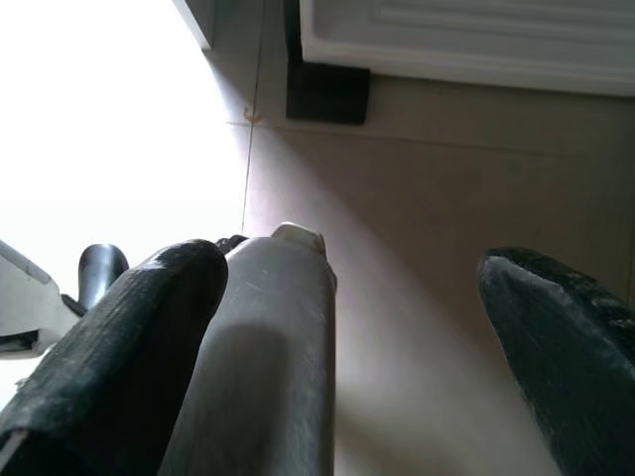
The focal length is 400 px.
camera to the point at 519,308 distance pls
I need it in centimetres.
around 8.2cm

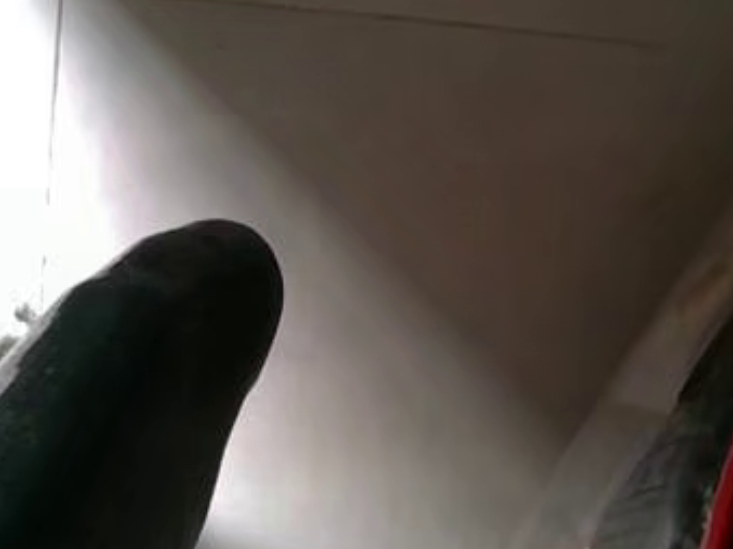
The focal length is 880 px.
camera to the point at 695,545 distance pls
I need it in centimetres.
around 35.7cm

